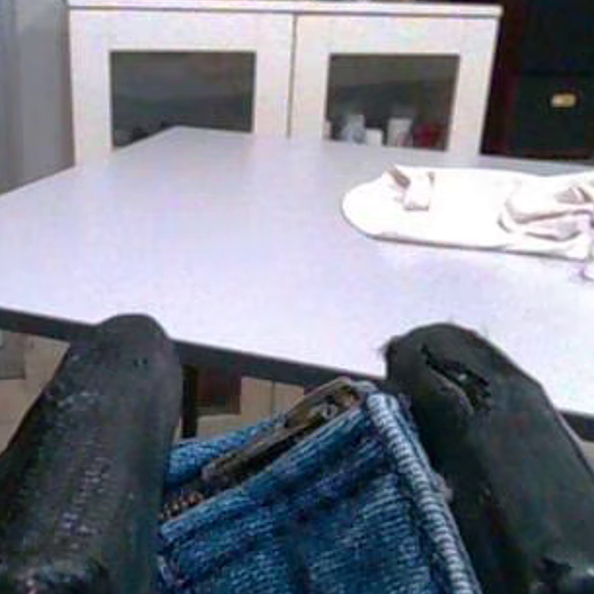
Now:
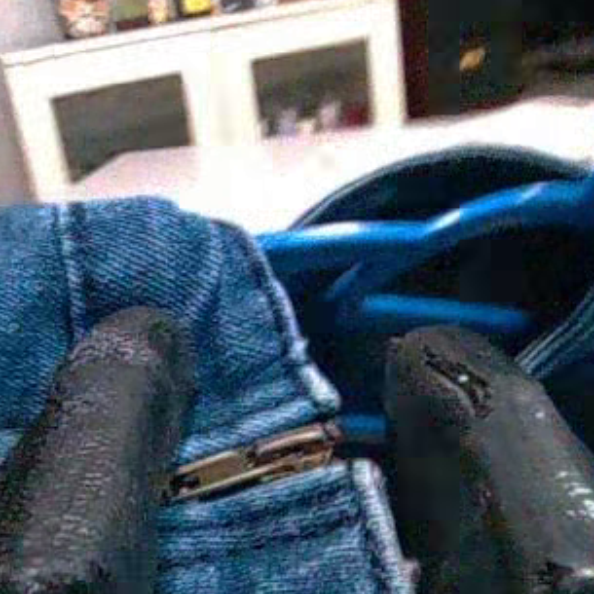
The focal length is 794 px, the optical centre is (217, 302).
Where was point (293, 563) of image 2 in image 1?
moved
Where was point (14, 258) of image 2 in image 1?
out of view
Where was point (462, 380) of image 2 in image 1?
on the gripper
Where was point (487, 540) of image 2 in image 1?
on the gripper
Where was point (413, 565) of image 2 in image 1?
on the gripper
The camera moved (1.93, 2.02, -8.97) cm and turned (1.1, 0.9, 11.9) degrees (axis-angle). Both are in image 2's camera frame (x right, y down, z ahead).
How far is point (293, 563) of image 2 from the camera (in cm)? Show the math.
In image 1: it moved, so can't triangulate
Estimated depth ≈ 8.6 cm
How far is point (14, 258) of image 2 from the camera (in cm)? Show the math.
In image 1: out of view, so can't triangulate
Estimated depth ≈ 10.6 cm
